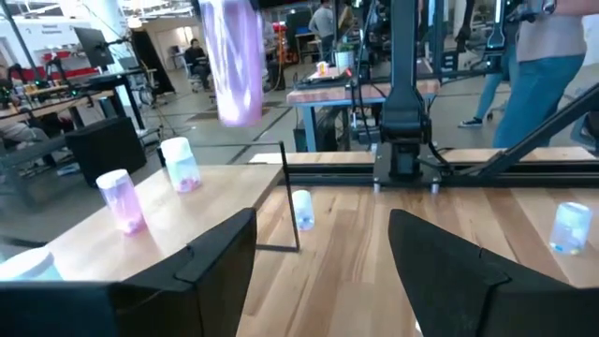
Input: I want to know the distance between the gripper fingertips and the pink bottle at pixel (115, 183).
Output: 0.258 metres.
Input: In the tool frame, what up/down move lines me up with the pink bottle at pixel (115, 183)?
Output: 0.054 metres down.
